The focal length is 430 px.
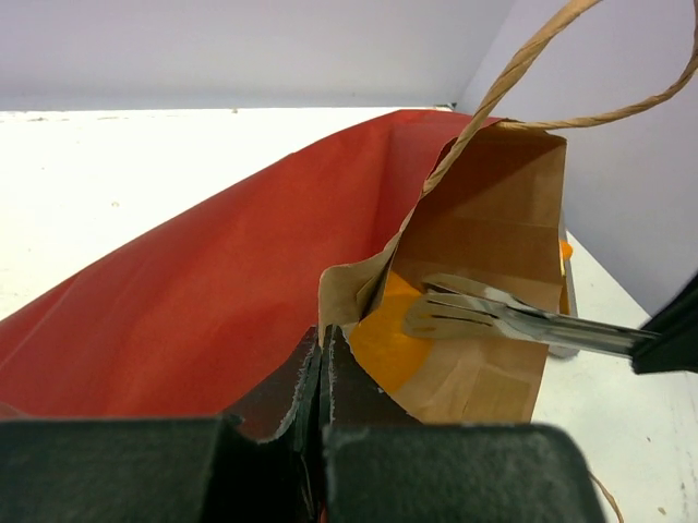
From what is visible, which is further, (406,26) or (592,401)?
(406,26)

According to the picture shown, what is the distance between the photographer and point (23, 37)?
1.457 feet

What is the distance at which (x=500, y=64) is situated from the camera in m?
0.79

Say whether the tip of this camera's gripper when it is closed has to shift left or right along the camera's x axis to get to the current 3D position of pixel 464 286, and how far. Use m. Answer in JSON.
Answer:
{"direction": "right", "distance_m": 0.074}

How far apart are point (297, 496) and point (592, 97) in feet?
2.58

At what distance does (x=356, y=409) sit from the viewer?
0.264 feet

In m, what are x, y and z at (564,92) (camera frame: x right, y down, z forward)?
(0.351, -0.291, 0.709)

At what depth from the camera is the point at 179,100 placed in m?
0.58

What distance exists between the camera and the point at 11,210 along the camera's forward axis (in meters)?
0.39

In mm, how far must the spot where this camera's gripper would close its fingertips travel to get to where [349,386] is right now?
55

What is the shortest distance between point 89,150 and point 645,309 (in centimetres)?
80.4

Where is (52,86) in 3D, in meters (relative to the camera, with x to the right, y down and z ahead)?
(-0.355, -0.209, 0.492)

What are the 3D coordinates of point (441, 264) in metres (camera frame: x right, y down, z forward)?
(0.052, 0.000, 0.259)

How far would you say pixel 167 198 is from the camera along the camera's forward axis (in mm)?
458

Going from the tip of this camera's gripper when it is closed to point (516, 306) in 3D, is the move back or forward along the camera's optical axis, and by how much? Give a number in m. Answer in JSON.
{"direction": "forward", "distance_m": 0.094}

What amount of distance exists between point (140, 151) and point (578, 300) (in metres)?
0.60

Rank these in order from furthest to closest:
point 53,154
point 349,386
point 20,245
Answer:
point 53,154, point 20,245, point 349,386

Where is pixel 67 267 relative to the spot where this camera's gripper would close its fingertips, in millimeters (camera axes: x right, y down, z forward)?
(-247, -22, 223)

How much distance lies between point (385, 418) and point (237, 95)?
0.64 m

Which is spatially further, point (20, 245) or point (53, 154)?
point (53, 154)

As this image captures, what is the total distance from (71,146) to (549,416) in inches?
23.25

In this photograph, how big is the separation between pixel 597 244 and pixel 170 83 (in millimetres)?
701

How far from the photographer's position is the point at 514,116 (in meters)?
0.79

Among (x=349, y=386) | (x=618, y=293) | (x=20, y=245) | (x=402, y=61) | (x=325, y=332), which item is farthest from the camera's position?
(x=402, y=61)

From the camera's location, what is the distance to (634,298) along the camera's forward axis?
0.68 meters

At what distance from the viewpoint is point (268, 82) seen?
63.2cm
